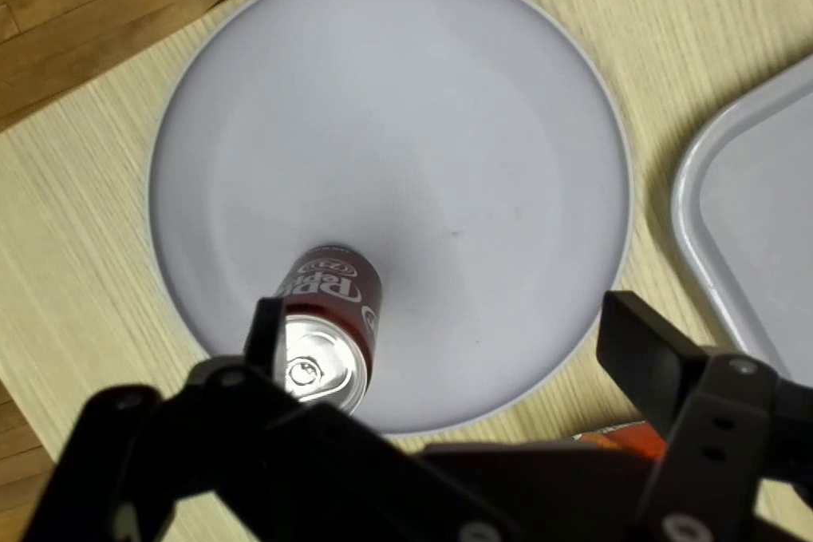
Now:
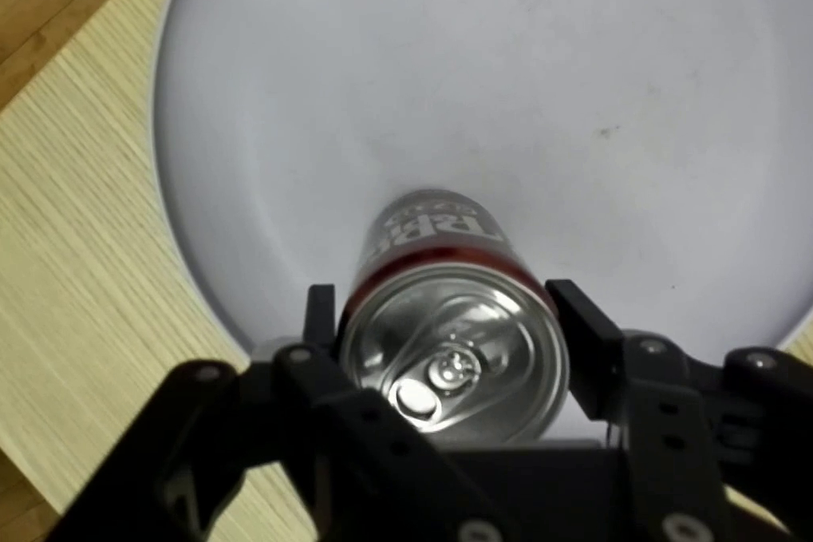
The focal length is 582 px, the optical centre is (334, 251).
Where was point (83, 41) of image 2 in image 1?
[110, 78]
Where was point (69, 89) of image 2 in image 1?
[92, 109]
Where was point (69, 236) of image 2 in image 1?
[70, 213]
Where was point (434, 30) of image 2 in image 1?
[359, 140]
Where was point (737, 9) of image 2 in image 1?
[549, 177]
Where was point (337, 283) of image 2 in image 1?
[260, 291]
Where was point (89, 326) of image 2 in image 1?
[72, 281]
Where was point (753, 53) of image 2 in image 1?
[552, 207]
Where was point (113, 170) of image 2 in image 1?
[114, 175]
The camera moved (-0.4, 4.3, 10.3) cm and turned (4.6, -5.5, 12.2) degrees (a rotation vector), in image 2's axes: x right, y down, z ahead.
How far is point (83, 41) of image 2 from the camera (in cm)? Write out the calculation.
Same point in image 1: (110, 78)
Lens distortion: small
Without the rotation = (110, 78) rotated by (-4.6, 5.5, -12.2) degrees = (150, 175)
Disparity in y = 175 − 41 = 134 px
Pixels from centre = 175 − 251 = -76 px
Depth = (focal length × move down − pixels from centre × move ahead) / disparity = (582 × 4.3 − (-76) × 10.3) / 134 = (2502.6 − (-782.8)) / 134 = 3285.4 / 134 = 24.5 cm
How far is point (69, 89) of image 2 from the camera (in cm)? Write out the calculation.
Same point in image 1: (92, 109)
Lens distortion: small
Without the rotation = (92, 109) rotated by (-4.6, 5.5, -12.2) degrees = (139, 207)
Disparity in y = 207 − 89 = 118 px
Pixels from centre = 207 − 251 = -44 px
Depth = (focal length × move down − pixels from centre × move ahead) / disparity = (582 × 4.3 − (-44) × 10.3) / 118 = (2502.6 − (-453.2)) / 118 = 2955.8 / 118 = 25.0 cm
